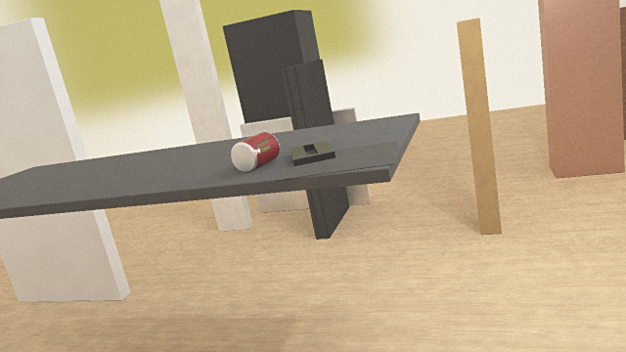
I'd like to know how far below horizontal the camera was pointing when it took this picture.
about 14°

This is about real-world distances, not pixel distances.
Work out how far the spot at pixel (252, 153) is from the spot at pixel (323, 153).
about 6 inches

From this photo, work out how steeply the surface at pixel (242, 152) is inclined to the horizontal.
about 90°

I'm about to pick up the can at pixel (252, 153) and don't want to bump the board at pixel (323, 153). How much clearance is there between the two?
about 1 inch

